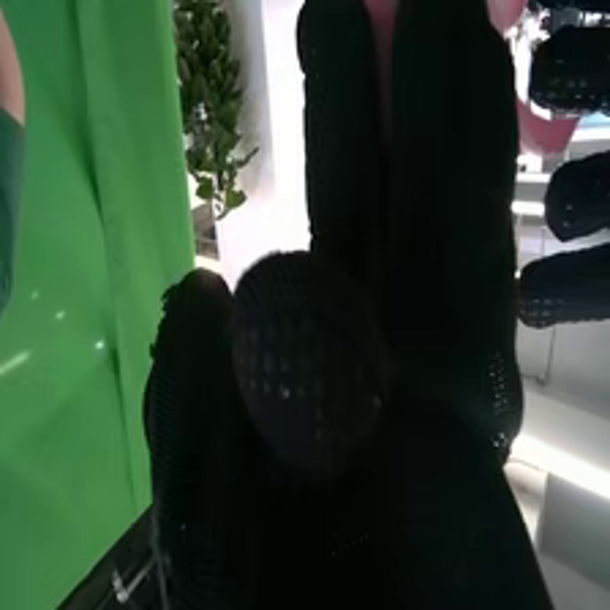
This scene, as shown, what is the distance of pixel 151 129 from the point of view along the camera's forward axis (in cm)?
102.7

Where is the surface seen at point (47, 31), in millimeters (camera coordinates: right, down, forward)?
(-707, -415, 830)

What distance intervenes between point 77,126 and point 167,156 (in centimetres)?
25.2

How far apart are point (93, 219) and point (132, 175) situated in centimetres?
13.8

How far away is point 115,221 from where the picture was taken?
99.9 cm

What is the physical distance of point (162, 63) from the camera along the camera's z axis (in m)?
1.024

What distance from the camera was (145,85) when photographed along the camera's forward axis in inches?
39.56

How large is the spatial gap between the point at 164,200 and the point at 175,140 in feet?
0.407

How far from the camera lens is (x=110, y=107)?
3.138 ft

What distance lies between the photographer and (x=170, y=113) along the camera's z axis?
41.47 inches

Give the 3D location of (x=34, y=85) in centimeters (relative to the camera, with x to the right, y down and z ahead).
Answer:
(-73.2, -32.7, 81.6)

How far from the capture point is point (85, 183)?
0.940 meters

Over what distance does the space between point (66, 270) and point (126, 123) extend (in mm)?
314

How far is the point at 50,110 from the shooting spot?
0.850 m

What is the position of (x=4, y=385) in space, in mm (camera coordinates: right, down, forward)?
(-802, 122, 807)

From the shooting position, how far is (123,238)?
3.337ft
